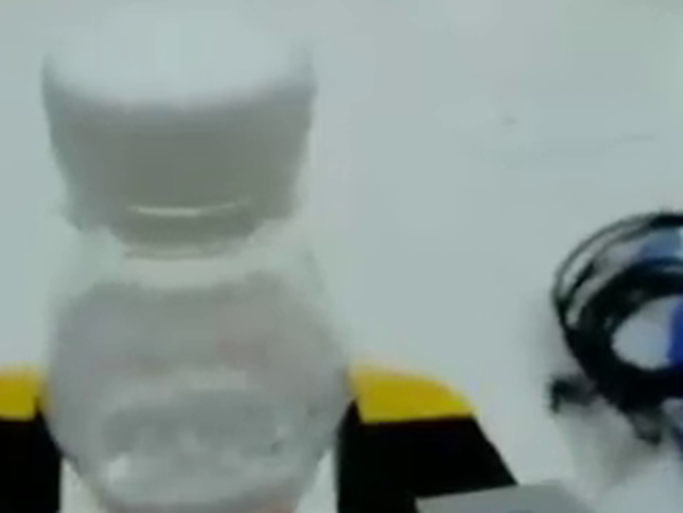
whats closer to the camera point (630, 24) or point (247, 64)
Point (247, 64).
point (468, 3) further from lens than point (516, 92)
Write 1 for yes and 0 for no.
1
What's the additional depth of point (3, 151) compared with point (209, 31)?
About 243 mm.
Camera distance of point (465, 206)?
About 331 mm.
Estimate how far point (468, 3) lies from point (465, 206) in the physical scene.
About 429 mm.
